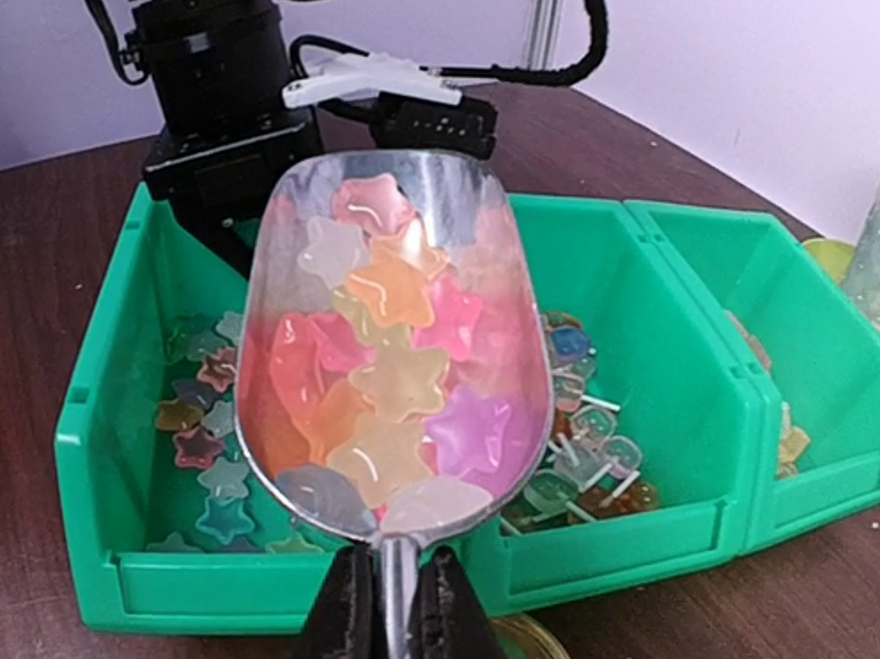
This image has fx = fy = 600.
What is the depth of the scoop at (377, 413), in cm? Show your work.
Actual span ≈ 5.6 cm
Opposite edges: (238, 413), (551, 413)
Span in pixels = 551 - 238 = 313 px
Distance from the camera = focal length · actual span / span in pixels = 600 · 5.6 / 313 = 10.7 cm
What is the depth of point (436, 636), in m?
0.066
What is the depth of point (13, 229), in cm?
39.3
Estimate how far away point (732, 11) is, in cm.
52.8
